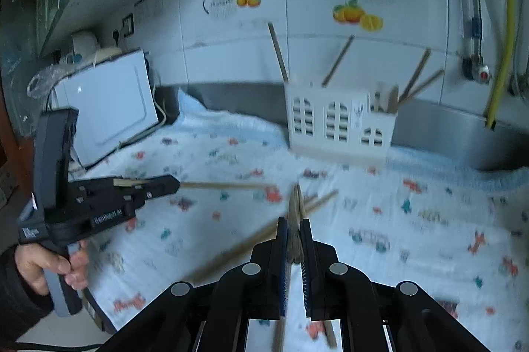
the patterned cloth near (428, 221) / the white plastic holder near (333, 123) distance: 8.5 inches
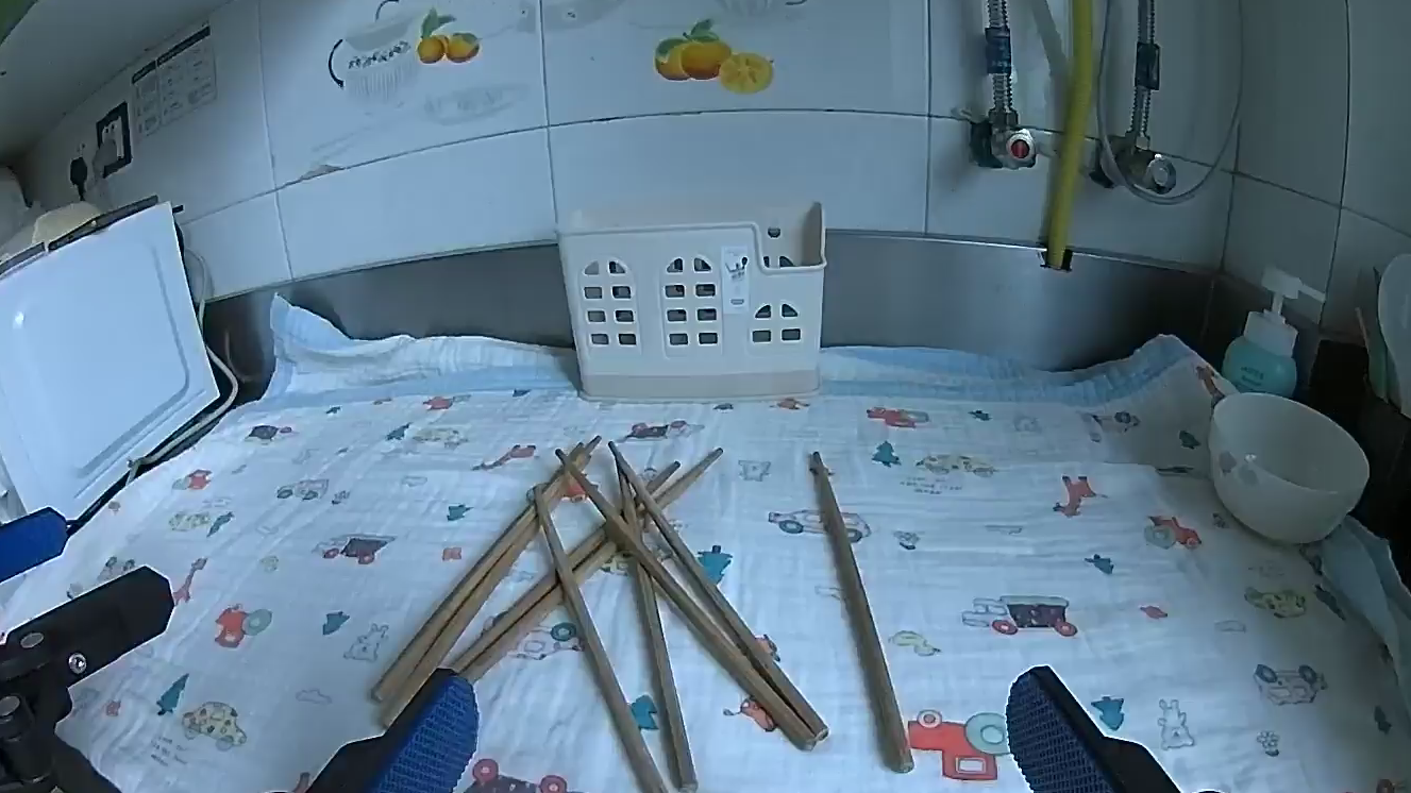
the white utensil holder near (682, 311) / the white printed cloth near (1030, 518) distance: 10.9 inches
